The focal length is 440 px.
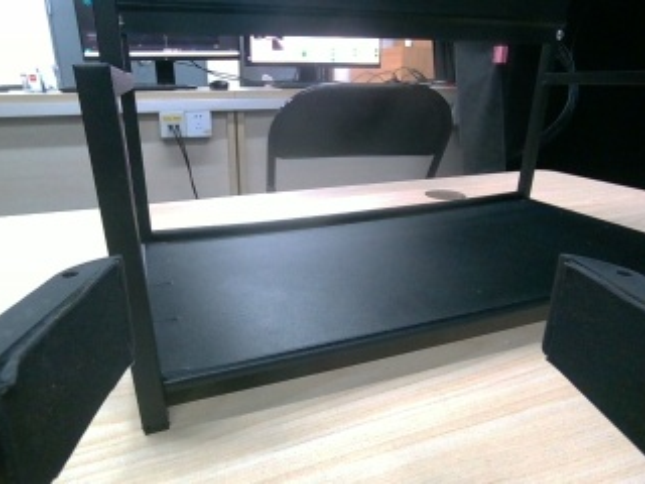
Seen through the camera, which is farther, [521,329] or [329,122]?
[329,122]

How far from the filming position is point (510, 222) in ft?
1.349

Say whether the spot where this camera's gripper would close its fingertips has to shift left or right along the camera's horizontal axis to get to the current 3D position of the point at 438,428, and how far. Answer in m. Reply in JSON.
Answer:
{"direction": "right", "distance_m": 0.044}

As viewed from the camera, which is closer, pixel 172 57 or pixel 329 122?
pixel 329 122

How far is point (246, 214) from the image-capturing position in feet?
1.509

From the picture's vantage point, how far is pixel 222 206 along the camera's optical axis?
49.1 centimetres

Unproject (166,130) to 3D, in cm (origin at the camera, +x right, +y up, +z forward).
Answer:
(-52.5, 37.6, 144.2)

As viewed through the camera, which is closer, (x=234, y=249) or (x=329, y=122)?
(x=234, y=249)

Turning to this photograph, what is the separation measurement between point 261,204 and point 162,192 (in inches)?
43.77

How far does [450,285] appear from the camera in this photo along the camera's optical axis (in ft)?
0.930

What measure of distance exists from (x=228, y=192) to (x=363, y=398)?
4.831 ft

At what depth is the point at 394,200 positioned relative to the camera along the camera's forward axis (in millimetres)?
517

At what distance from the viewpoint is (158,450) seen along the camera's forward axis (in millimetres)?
161

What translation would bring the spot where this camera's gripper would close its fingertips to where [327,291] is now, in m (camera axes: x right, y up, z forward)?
(0.001, -0.022, 0.154)

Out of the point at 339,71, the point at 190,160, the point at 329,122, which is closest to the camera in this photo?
the point at 329,122

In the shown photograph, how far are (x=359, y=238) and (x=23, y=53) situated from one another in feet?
11.263

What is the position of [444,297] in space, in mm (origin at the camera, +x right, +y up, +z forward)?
(72, -33, 266)

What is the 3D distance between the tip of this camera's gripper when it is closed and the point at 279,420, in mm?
95

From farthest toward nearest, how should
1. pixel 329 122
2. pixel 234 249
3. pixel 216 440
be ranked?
pixel 329 122 → pixel 234 249 → pixel 216 440

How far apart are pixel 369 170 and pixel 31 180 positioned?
3.859 ft

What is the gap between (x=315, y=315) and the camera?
9.47 inches

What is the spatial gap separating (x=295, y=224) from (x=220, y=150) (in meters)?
1.247

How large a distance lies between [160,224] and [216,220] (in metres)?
0.056

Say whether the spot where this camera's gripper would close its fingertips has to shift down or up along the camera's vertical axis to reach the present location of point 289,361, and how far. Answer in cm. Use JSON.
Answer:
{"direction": "down", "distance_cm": 4.7}

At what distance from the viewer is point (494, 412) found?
19.0 centimetres

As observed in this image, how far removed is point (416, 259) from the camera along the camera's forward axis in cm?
32.2

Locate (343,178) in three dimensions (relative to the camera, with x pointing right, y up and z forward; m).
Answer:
(0.078, 0.243, 1.695)
